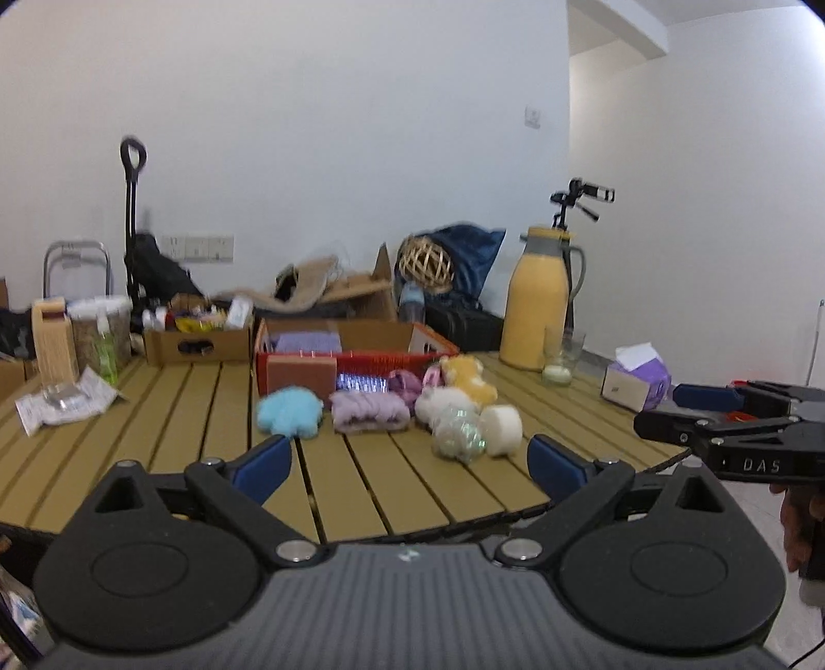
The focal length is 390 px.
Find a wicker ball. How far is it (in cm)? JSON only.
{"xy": [425, 264], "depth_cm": 125.6}
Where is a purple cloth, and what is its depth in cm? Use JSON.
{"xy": [308, 340], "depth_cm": 73.5}
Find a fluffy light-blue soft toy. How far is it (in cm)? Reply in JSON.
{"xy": [290, 413], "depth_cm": 44.9}
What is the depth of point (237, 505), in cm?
7.2
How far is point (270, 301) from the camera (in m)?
0.860
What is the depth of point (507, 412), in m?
0.445
